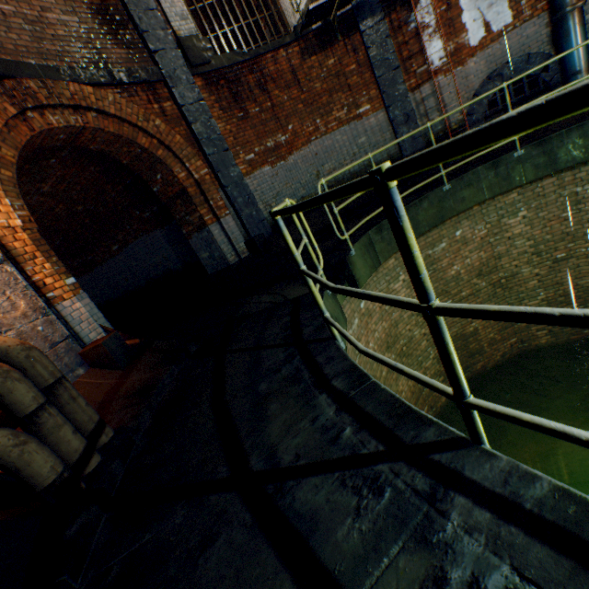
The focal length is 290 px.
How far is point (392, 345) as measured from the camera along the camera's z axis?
6371 mm

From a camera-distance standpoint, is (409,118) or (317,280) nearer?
(317,280)

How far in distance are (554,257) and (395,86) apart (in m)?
6.11

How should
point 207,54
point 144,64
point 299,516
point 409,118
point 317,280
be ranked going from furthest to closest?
point 409,118, point 207,54, point 144,64, point 317,280, point 299,516

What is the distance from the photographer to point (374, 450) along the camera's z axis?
4.87 feet

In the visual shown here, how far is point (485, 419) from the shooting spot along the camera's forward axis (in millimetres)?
8344

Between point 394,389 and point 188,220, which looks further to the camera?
point 188,220

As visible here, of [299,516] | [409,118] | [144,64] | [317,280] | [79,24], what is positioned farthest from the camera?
[409,118]

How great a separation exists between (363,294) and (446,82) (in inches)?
391

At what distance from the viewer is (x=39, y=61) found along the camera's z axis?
5.02 m

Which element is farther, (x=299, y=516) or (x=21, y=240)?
(x=21, y=240)

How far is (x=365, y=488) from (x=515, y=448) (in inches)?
412

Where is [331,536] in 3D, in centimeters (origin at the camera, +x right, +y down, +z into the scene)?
(16, 101, 123)

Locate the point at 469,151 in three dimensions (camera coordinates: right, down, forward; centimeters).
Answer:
(42, -34, 70)

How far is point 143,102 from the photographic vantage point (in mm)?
6355

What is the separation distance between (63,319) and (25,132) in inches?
122

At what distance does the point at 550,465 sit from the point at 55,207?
17295mm

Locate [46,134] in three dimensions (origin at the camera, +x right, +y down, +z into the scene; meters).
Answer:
(-4.26, -2.74, 5.06)

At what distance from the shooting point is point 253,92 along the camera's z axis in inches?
309

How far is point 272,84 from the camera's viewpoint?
26.3ft

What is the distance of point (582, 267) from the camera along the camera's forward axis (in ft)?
22.0

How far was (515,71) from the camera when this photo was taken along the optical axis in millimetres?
7625

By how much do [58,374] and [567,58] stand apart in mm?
11419
